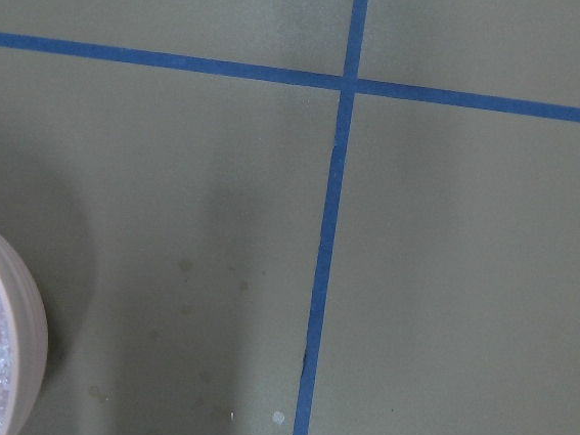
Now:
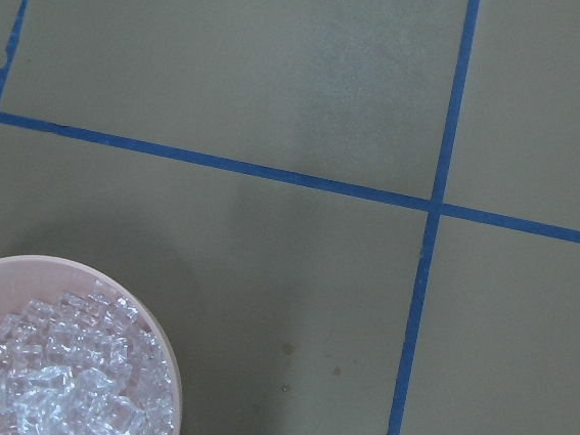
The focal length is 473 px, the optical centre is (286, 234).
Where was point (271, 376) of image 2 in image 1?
[168, 297]
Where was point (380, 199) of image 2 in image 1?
[282, 79]
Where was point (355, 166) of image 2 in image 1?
[250, 42]
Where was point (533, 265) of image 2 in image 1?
[466, 145]
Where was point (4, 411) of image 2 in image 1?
out of view
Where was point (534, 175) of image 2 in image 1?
[464, 37]
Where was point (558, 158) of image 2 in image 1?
[492, 14]
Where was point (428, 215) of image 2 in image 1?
[340, 94]
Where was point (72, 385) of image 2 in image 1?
out of view
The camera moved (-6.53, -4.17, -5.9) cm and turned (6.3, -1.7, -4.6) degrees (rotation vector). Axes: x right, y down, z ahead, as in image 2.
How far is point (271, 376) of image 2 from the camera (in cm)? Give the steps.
In image 1: (168, 297)
Lens distortion: small
Corrected for the turn = (168, 297) rotated by (-6.3, 1.7, 4.6) degrees = (174, 341)
Parallax in x = 174 − 271 = -97 px
Pixels from centre = 174 − 286 = -112 px
Depth = (focal length × move right − pixels from centre × move ahead) / parallax = (473 × (-6.53) − (-112) × (-5.9)) / (-97) = (-3088.69 − 660.8) / (-97) = -3749.49 / (-97) = 38.7 cm
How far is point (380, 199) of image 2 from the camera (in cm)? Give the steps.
In image 1: (282, 79)
Lens distortion: small
Corrected for the turn = (282, 79) rotated by (-6.3, 1.7, 4.6) degrees = (306, 135)
Parallax in x = 306 − 380 = -74 px
Pixels from centre = 306 − 286 = 20 px
Depth = (focal length × move right − pixels from centre × move ahead) / parallax = (473 × (-6.53) − 20 × (-5.9)) / (-74) = (-3088.69 − (-118)) / (-74) = -2970.69 / (-74) = 40.1 cm
